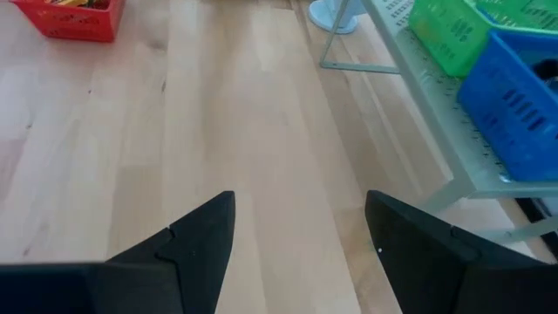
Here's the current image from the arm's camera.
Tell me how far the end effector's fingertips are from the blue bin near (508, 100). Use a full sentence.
From the end effector fingertips to the blue bin it is 191 millimeters.

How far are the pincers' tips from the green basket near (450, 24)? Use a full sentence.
From the end effector fingertips to the green basket near (450, 24) it is 247 millimeters.

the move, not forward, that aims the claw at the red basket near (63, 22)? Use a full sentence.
The sideways and vertical offset from the gripper's axis to the red basket near (63, 22) is 299 millimeters to the left and 90 millimeters up.

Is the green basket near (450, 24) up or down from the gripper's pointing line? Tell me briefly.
It's up in the gripper's frame.

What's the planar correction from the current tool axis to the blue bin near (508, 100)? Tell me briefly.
You'd move 156 millimeters to the right and 21 millimeters up.

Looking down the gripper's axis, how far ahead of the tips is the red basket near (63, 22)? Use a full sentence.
For the fingertips to be even with the red basket near (63, 22), the arm must advance 318 millimeters.

